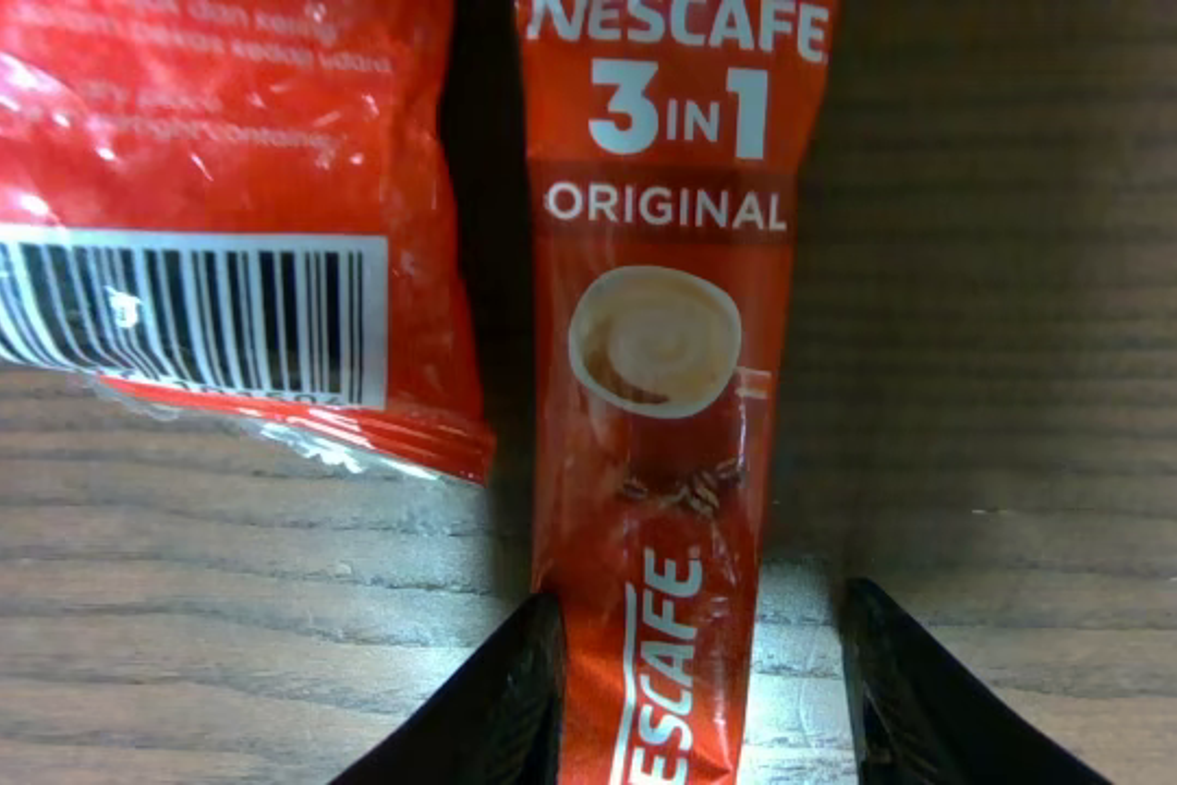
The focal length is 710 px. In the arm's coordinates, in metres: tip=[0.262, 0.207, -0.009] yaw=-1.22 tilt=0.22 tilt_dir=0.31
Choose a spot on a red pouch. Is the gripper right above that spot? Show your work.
Red pouch: pixel (225, 208)
Going straight down, the gripper lands at: (685, 648)
Gap right in the picture ≈ -0.037 m
Gap up in the picture ≈ 0.056 m
Picture right, in the arm's axes = (cos(yaw), sin(yaw)) = (cos(-1.22), sin(-1.22)) = (0.344, -0.939)
Picture up, in the arm's axes = (-sin(yaw), cos(yaw)) = (0.939, 0.344)
Move = gap right · picture right + gap up · picture up = -0.037 · (0.344, -0.939) + 0.056 · (0.939, 0.344) = (0.040, 0.054) m
New position = tip + move = (0.262, 0.207) + (0.040, 0.054) = (0.302, 0.261) m
Length of the move = √(0.040² + 0.054²) = 0.067 m
Lined up (within 0.02 m)? 0.067 ≥ 0.02, so no
